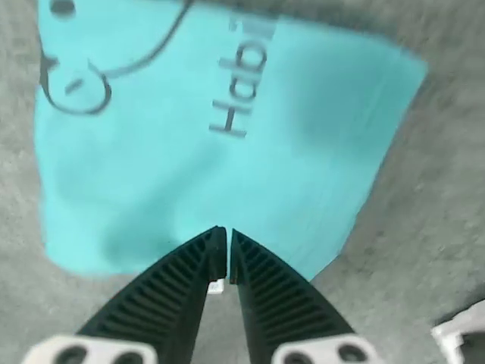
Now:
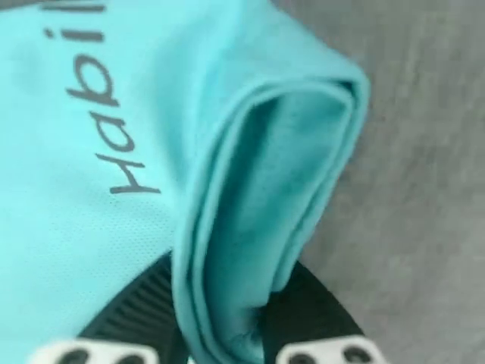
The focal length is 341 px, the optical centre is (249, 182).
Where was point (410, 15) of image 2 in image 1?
out of view
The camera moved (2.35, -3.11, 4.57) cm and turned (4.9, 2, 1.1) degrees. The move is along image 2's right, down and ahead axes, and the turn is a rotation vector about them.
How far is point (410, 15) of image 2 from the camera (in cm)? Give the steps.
Match in image 1: out of view, so can't triangulate
Depth ≈ 11.6 cm
